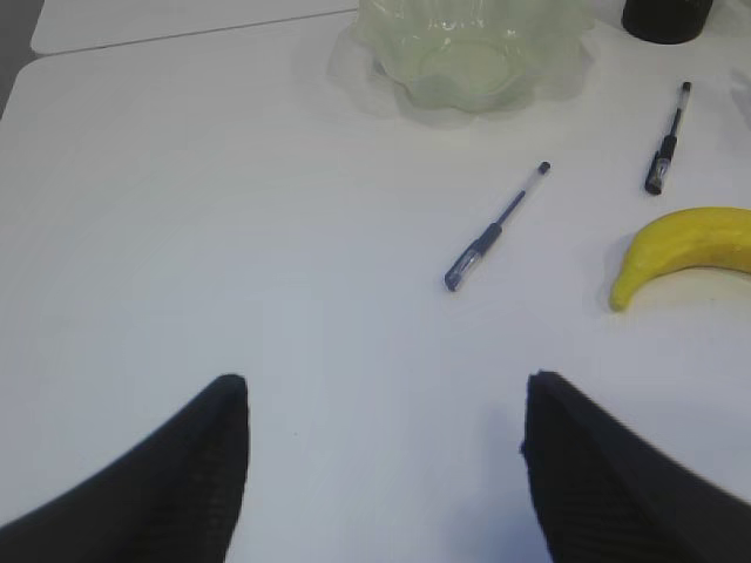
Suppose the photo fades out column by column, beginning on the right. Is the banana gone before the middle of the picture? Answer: Yes
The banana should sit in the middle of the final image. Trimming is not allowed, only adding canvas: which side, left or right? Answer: Right
